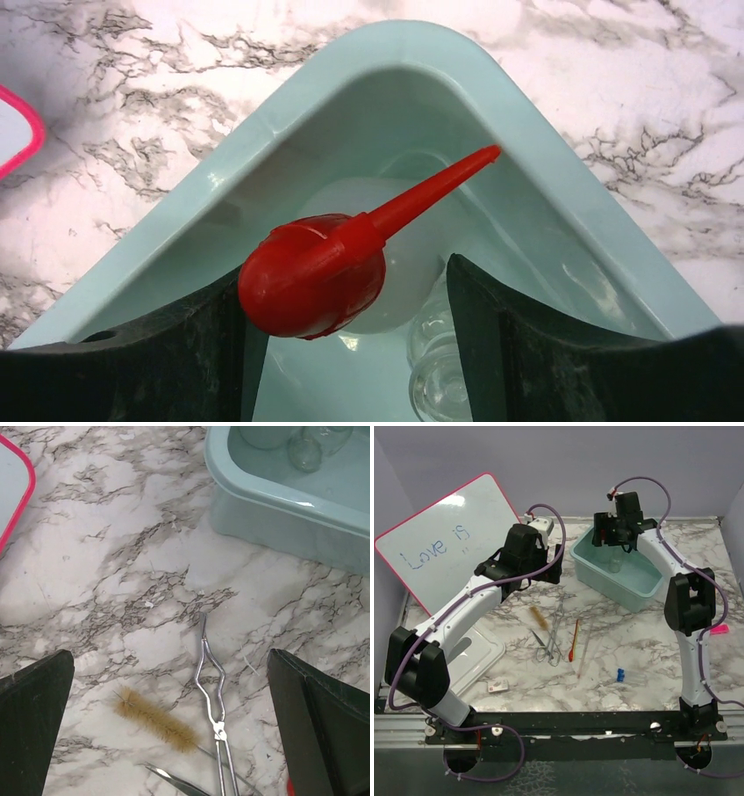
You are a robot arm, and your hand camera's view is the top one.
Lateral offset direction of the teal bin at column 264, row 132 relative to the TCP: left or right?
left
